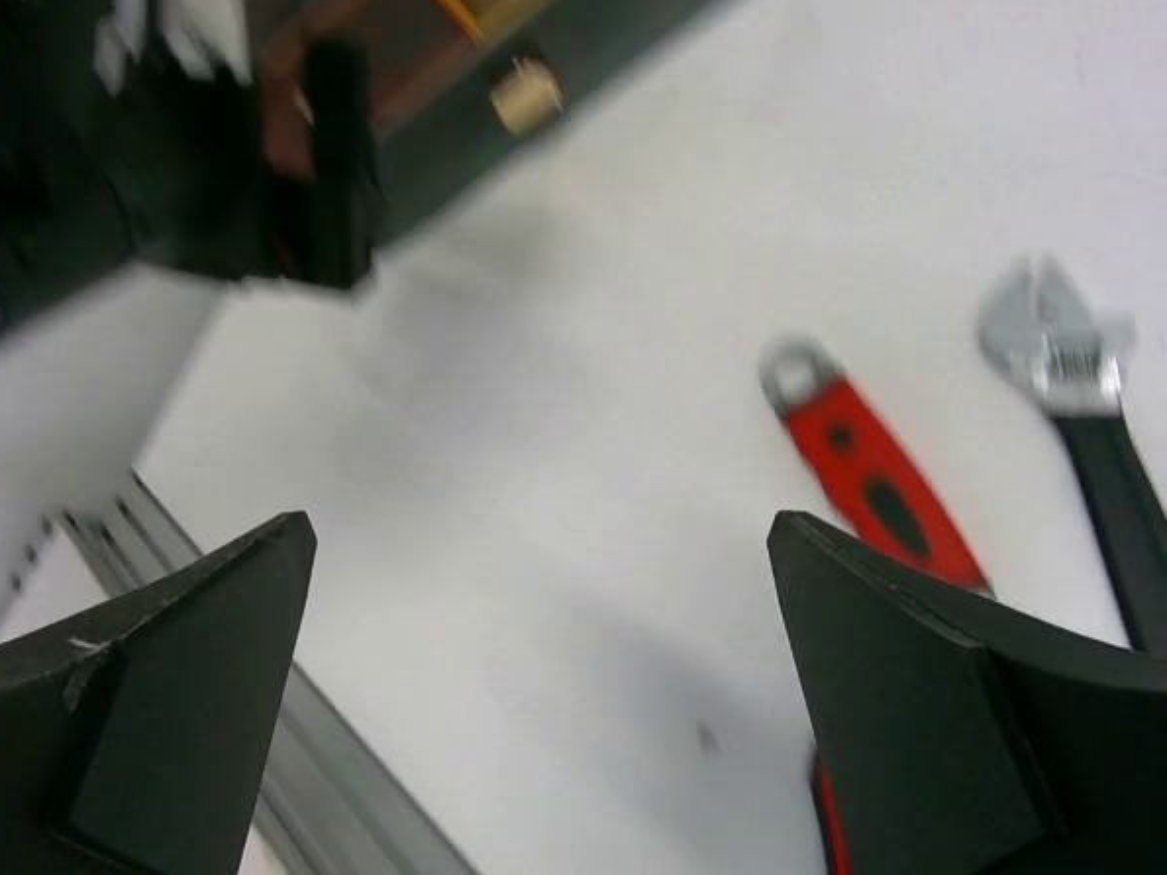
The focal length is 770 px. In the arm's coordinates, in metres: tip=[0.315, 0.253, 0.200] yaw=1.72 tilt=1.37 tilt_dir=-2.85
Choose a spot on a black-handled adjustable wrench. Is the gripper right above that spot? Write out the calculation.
Black-handled adjustable wrench: pixel (1118, 493)
Spot straight below the gripper: (845, 667)
Offset right in the image ~ 0.104 m
Offset up in the image ~ 0.046 m
Image right, in the arm's axes = (cos(yaw), sin(yaw)) = (cos(1.72), sin(1.72)) = (-0.149, 0.989)
Image up, in the arm's axes = (-sin(yaw), cos(yaw)) = (-0.989, -0.149)
Move = offset right * image right + offset up * image up = 0.104 * (-0.149, 0.989) + 0.046 * (-0.989, -0.149) = (-0.061, 0.096) m
Goal = tip + move = (0.315, 0.253) + (-0.061, 0.096) = (0.254, 0.349) m
Distance to move = sqrt((-0.061)**2 + 0.096**2) = 0.114 m
Lined up (within 0.02 m)? 0.114 >= 0.02, so no
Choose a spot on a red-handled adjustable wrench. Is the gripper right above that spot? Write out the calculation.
Red-handled adjustable wrench: pixel (877, 485)
Spot straight below the gripper: (845, 667)
Offset right in the image ~ 0.029 m
Offset up in the image ~ 0.063 m
Image right, in the arm's axes = (cos(yaw), sin(yaw)) = (cos(1.72), sin(1.72)) = (-0.149, 0.989)
Image up, in the arm's axes = (-sin(yaw), cos(yaw)) = (-0.989, -0.149)
Move = offset right * image right + offset up * image up = 0.029 * (-0.149, 0.989) + 0.063 * (-0.989, -0.149) = (-0.067, 0.019) m
Goal = tip + move = (0.315, 0.253) + (-0.067, 0.019) = (0.248, 0.272) m
Distance to move = sqrt((-0.067)**2 + 0.019**2) = 0.070 m
Lined up (within 0.02 m)? 0.070 >= 0.02, so no
